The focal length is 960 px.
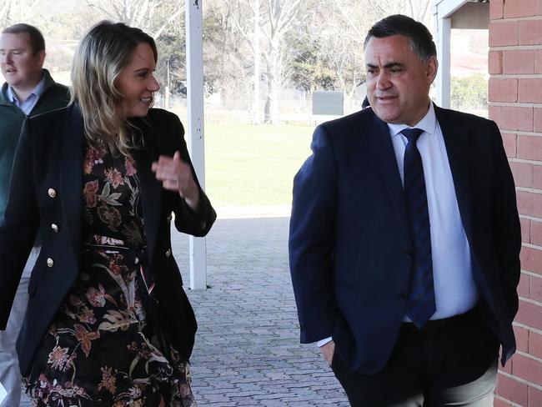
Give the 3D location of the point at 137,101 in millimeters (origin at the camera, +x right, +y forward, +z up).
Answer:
(-547, 3906, 418)

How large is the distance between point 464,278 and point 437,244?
0.53ft

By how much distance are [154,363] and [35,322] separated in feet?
1.69

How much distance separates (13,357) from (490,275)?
132 inches

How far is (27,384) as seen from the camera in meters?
4.00

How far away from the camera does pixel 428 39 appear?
3398 millimetres

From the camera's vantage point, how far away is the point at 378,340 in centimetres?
326

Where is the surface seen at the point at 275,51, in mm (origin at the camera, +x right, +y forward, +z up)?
(169, 35125, 5594)

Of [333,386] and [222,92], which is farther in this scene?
[222,92]

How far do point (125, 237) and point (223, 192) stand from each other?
687 inches

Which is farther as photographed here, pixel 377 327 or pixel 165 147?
pixel 165 147

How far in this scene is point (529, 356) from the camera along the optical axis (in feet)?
15.1

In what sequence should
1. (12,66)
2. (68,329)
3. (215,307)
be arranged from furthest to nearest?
1. (215,307)
2. (12,66)
3. (68,329)

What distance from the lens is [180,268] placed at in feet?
39.5

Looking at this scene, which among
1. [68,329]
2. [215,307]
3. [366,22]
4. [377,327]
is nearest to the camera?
[377,327]

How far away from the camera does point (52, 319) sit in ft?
12.6

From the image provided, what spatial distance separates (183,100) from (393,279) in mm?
29198

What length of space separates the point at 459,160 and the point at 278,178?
2068cm

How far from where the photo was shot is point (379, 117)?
3324 millimetres

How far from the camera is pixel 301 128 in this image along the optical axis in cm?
3534

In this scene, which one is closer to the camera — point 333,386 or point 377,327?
point 377,327

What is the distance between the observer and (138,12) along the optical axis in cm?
2892

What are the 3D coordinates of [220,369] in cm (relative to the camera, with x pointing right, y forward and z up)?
(-39, 734, -128)
